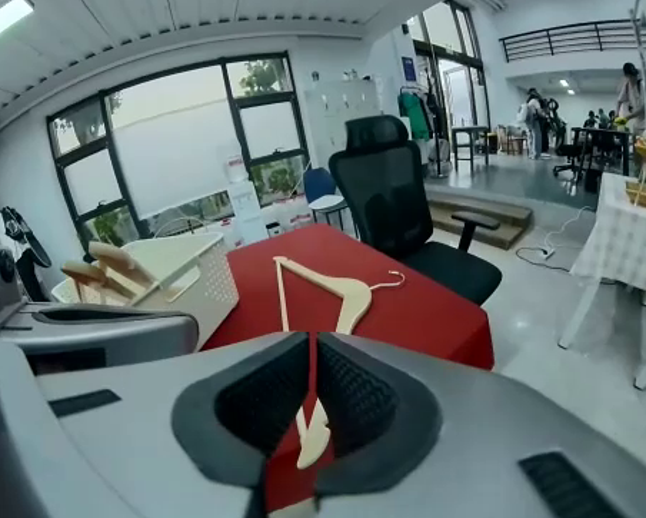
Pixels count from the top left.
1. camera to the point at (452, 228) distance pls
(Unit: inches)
80.7 inches
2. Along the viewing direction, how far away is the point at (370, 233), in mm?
1015 millimetres
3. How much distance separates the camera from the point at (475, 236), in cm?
187.6 centimetres
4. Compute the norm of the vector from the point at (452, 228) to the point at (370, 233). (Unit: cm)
152.9 centimetres
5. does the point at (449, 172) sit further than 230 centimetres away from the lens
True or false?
true
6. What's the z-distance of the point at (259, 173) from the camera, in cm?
287.0 centimetres
